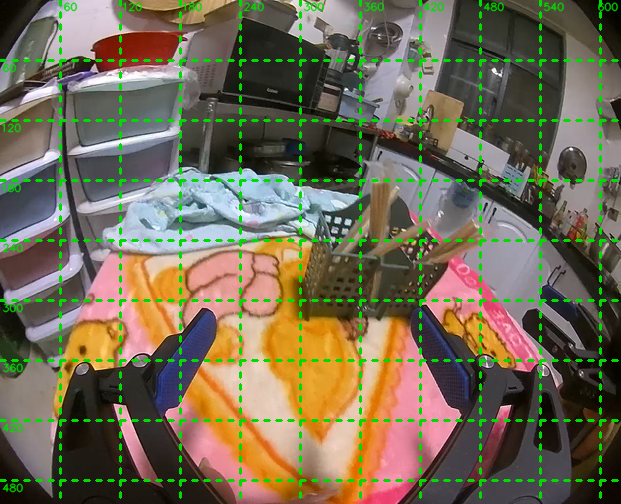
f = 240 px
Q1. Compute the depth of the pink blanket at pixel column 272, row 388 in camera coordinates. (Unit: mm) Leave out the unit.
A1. 209

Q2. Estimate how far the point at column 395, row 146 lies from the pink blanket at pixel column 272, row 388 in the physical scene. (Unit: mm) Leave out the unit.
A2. 1495

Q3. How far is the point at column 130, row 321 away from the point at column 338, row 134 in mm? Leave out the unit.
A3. 1634

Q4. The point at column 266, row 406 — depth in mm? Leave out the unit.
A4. 190

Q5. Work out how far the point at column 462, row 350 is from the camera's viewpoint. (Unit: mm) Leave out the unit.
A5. 72

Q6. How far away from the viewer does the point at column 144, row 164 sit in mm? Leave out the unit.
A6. 512

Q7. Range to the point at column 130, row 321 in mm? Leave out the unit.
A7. 215

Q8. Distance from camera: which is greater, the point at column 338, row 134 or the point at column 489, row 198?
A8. point at column 338, row 134

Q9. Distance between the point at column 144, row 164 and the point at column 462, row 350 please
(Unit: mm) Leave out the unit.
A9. 726

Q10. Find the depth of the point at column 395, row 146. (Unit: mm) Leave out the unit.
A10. 1350

